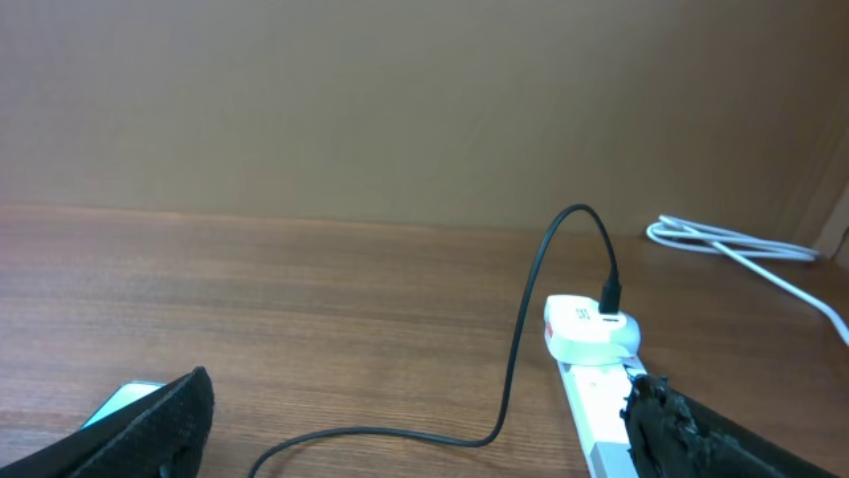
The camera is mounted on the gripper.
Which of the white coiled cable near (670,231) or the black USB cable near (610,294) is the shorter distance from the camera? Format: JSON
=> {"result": "black USB cable"}
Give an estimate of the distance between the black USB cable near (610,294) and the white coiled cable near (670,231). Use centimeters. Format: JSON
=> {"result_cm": 36}
